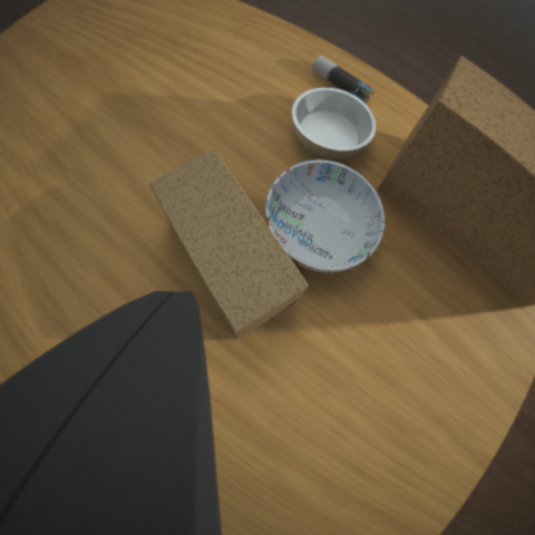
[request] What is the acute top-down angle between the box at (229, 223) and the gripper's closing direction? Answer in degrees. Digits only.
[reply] 57
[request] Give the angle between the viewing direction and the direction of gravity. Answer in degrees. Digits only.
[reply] 16
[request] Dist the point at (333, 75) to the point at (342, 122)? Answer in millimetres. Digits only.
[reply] 54
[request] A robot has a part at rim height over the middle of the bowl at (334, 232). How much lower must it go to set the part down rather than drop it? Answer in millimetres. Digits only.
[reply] 24
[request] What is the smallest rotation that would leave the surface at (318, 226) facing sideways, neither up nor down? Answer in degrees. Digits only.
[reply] 90
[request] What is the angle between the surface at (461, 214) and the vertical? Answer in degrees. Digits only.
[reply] 0
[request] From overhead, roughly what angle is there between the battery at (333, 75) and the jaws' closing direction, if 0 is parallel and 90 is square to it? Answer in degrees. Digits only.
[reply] 42
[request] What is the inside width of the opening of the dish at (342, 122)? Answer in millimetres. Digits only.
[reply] 65
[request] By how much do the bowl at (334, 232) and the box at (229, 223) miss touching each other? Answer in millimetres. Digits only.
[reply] 6
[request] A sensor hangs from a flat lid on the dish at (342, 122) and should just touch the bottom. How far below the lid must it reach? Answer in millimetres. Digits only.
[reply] 22
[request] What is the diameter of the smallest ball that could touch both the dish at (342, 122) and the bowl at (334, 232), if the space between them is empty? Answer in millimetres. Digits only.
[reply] 15
